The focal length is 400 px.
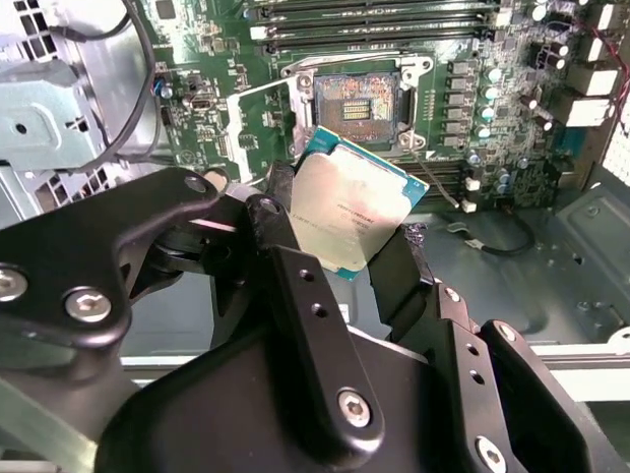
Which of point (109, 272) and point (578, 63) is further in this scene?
point (578, 63)

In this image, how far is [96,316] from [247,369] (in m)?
0.025

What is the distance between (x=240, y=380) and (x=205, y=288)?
223 millimetres

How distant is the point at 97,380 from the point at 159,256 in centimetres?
4.6

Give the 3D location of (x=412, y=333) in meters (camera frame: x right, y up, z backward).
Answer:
(0.027, -0.027, -0.112)

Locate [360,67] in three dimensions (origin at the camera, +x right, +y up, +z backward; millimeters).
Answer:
(31, 114, -270)

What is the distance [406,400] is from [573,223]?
0.817 ft

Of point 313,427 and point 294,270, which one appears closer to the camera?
point 313,427

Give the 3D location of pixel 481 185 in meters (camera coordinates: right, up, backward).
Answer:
(0.134, 0.041, -0.323)

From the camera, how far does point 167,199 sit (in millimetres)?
92

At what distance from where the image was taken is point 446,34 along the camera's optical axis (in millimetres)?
259

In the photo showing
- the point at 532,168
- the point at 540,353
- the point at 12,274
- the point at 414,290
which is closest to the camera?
the point at 12,274

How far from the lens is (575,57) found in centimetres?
26.1

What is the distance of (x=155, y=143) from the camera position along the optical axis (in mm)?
320

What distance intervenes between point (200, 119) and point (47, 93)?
106 mm

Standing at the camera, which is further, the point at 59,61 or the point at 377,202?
the point at 59,61

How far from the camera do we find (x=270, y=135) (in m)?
0.302

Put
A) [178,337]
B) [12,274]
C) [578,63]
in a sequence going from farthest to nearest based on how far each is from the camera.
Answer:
[578,63]
[178,337]
[12,274]

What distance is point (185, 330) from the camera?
0.241m

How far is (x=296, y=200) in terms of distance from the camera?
0.472 feet

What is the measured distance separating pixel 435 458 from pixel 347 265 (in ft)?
0.305

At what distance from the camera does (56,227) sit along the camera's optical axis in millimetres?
71

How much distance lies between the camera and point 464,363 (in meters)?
0.087
